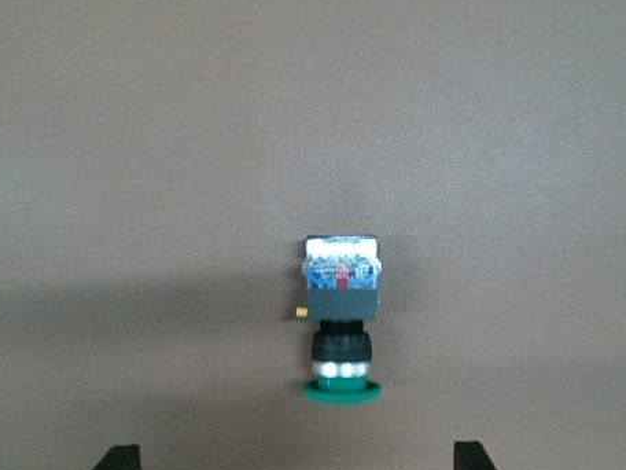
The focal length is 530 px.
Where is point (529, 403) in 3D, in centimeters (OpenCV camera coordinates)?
(11.2, 8.7, 26.5)

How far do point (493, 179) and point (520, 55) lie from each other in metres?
0.063

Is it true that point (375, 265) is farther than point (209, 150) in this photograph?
No

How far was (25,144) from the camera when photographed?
279 millimetres

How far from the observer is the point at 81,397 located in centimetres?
27.8

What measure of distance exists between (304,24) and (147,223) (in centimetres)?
12.8

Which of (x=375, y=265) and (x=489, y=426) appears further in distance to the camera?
(x=489, y=426)

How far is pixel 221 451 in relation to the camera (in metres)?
0.274

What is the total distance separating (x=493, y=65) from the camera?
26.5 centimetres

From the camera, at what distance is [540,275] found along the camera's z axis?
26.5cm

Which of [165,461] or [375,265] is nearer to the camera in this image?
[375,265]

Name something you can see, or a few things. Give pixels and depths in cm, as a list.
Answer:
- button (341,326): 24.5 cm

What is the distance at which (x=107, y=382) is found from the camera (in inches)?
10.92

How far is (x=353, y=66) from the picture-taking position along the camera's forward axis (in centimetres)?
26.9

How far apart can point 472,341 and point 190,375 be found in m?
0.147

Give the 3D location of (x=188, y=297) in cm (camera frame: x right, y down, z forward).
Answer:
(-6.4, 3.2, 27.5)

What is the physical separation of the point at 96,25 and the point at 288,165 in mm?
120

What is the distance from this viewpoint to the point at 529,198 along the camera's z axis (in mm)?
264
